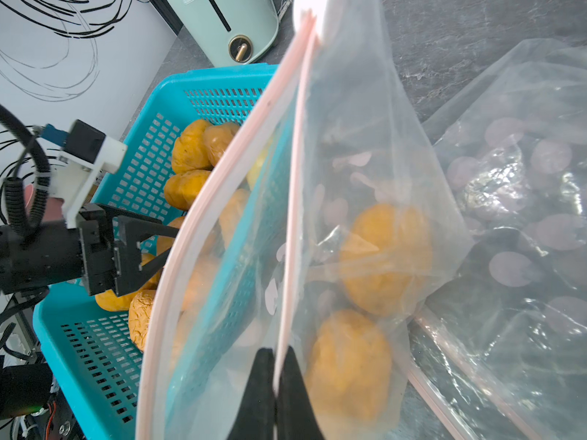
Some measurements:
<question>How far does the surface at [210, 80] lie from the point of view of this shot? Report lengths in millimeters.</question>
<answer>304 millimeters.</answer>
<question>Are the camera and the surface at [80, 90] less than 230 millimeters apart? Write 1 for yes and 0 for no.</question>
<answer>0</answer>
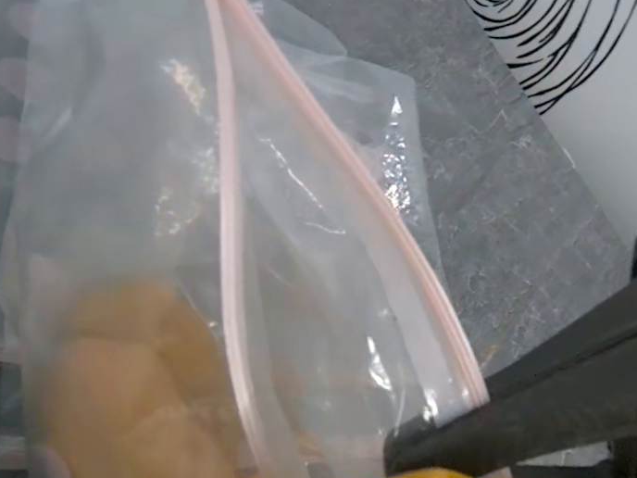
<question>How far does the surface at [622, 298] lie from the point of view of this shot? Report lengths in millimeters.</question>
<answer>138 millimeters.</answer>
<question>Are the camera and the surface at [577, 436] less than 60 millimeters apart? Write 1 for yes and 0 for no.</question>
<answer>0</answer>
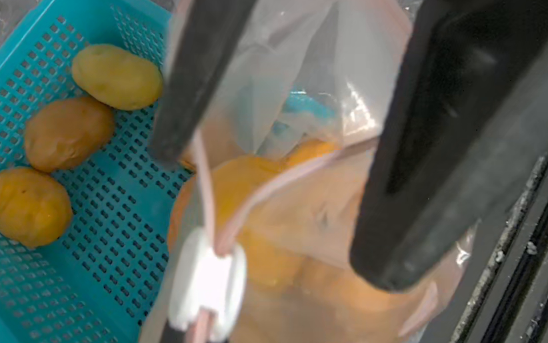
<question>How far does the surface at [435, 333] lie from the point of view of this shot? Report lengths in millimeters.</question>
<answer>394 millimeters.</answer>
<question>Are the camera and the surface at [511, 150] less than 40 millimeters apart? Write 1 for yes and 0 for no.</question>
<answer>0</answer>
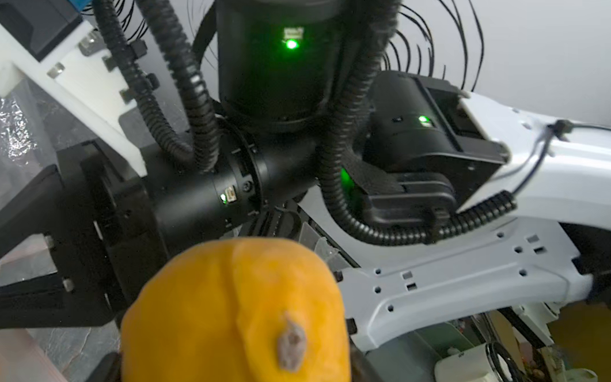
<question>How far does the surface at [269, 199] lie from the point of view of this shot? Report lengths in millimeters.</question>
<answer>190 millimeters.</answer>
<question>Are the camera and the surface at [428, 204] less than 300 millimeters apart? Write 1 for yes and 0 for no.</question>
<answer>1</answer>
